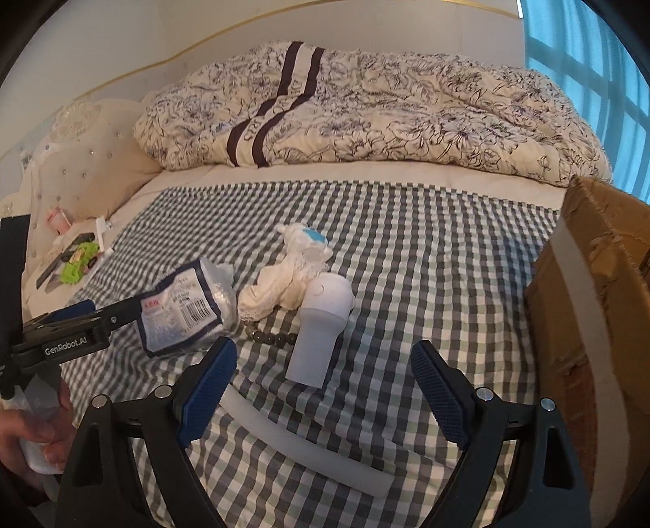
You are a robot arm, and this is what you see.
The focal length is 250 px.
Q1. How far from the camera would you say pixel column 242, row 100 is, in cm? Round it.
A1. 69 cm.

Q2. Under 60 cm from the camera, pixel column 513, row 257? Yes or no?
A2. yes

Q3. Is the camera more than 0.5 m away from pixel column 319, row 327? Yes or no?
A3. no

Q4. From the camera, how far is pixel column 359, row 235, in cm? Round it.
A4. The camera is 33 cm from pixel column 359, row 235.

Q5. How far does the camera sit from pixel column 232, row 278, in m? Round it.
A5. Somewhere near 0.30 m.

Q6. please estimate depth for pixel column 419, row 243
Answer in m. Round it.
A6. 0.30 m or so.

